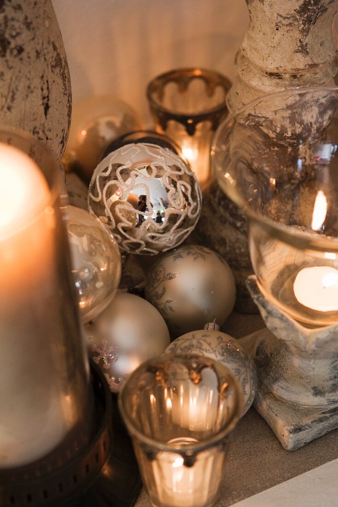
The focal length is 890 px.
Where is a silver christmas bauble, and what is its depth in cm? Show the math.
Location: (92, 262)
Opposite edges: (83, 209), (100, 312)
Size in pixels = sqrt((100 - 83)^2 + (312 - 209)^2) = 104 px
True size ≈ 6.1 cm
Depth = focal length * true size / size in pixels = 890 * 6.1 / 104 = 52.2 cm
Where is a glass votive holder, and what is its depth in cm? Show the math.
Location: (190, 111)
Opposite edges: (182, 68), (202, 185)
Size in pixels = sqrt((202 - 182)^2 + (185 - 68)^2) = 119 px
True size ≈ 9.8 cm
Depth = focal length * true size / size in pixels = 890 * 9.8 / 119 = 73.3 cm
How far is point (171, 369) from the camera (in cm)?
49.2
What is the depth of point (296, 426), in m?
0.527
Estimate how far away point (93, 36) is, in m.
0.700
